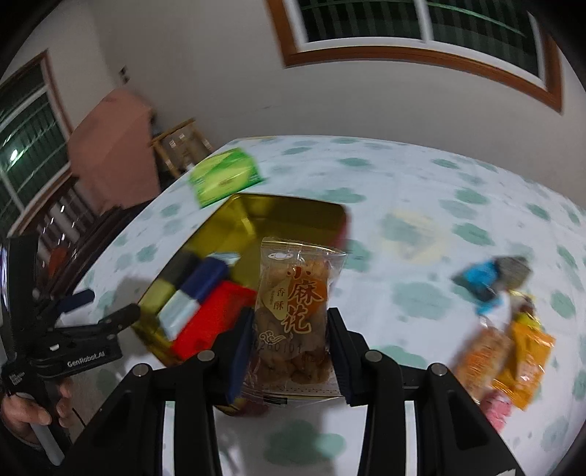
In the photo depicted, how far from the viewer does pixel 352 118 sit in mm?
994

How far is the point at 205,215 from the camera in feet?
1.283

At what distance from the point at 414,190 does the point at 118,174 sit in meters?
2.117

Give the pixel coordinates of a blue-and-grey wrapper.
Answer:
(491, 275)

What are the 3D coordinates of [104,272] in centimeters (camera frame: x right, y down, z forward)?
(-39.5, 4.1, 36.3)

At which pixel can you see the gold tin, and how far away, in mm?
(256, 212), 327 mm

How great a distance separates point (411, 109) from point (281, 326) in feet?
3.824

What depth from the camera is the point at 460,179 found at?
12.37 inches

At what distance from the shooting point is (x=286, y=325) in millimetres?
103

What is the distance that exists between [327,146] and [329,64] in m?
0.783

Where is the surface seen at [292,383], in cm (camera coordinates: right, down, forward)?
(0.2, 6.1, 9.3)

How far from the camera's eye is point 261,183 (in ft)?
1.383

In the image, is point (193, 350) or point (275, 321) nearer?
point (275, 321)

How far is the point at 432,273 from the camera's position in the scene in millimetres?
216

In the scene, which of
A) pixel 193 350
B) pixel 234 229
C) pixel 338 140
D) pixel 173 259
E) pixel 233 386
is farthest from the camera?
pixel 338 140

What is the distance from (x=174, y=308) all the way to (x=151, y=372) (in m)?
0.185

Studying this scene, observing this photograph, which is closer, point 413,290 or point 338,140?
point 413,290

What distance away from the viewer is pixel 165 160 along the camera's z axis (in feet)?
4.349

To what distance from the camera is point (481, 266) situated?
0.175m
